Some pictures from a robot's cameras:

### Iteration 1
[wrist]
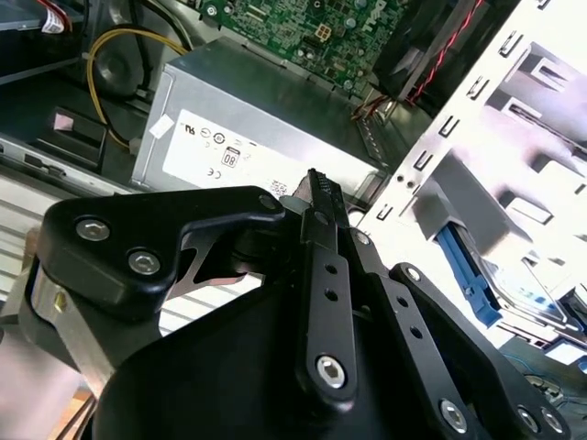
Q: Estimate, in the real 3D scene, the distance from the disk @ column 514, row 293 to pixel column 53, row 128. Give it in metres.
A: 0.356 m
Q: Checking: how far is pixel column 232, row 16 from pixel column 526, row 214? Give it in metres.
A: 0.357 m

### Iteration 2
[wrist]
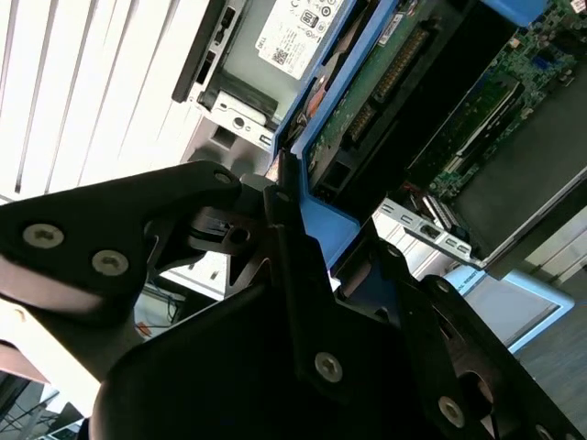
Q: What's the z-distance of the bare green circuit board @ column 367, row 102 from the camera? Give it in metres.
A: 0.122 m

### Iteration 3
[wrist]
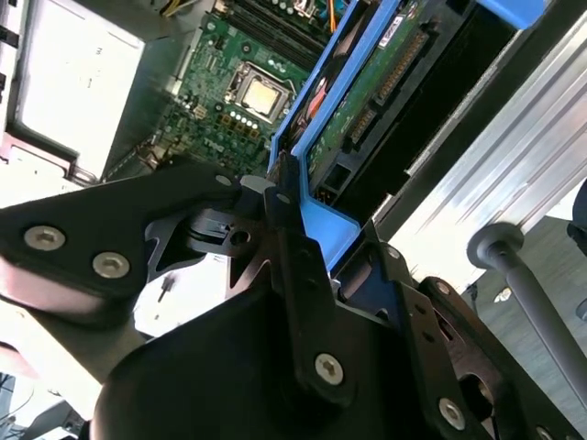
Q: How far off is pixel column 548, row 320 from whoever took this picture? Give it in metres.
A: 0.455 m
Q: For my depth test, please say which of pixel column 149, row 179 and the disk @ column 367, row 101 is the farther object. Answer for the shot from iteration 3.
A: the disk @ column 367, row 101
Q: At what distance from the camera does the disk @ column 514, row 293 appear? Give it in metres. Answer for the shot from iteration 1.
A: 0.299 m

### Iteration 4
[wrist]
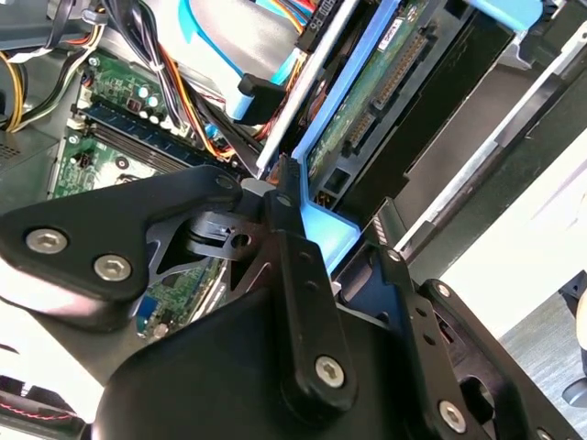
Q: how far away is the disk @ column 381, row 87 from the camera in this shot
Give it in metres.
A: 0.125 m
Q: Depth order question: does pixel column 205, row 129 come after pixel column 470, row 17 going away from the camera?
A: yes
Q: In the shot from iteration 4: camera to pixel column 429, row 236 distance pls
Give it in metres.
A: 0.171 m
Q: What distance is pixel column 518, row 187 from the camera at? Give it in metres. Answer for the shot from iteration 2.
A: 0.383 m
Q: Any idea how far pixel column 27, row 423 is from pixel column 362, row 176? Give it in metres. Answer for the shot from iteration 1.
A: 0.442 m
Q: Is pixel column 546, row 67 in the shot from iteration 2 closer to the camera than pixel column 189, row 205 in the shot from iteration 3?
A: no
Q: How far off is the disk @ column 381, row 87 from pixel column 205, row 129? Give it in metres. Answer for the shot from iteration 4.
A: 0.169 m
